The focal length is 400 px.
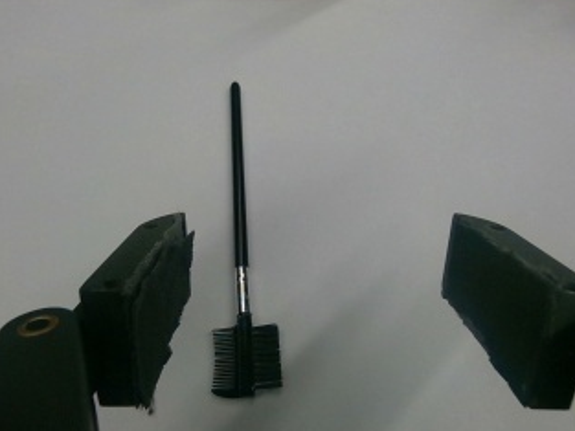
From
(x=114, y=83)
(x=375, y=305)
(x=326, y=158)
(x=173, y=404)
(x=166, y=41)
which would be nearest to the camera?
(x=173, y=404)

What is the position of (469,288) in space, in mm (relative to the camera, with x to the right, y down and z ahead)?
(41, 17, 90)

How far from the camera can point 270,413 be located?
0.140 metres

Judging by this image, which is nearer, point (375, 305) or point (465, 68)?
point (375, 305)

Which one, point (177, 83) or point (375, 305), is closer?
point (375, 305)

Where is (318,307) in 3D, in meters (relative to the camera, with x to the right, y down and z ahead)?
(0.013, 0.037, 0.161)

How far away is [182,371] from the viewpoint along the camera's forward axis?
148 mm

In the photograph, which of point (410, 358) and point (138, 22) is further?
point (138, 22)

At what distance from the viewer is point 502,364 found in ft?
0.259

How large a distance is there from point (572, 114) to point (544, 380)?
0.206 metres

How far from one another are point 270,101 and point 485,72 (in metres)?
0.131

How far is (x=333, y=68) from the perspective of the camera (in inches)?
9.40

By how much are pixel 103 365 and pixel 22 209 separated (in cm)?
15.0

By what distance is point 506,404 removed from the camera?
0.142 metres

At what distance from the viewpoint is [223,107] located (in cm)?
22.1

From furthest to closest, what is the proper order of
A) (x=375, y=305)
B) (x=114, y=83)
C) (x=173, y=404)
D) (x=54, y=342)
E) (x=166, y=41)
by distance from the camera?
(x=166, y=41) → (x=114, y=83) → (x=375, y=305) → (x=173, y=404) → (x=54, y=342)

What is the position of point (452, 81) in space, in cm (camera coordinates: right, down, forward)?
(9.7, -7.9, 23.4)

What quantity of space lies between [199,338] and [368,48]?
19.8cm

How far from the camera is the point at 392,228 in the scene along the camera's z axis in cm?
18.1

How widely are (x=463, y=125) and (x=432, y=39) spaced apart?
0.246ft

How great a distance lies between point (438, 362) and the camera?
15.0 cm

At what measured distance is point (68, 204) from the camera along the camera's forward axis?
0.186m
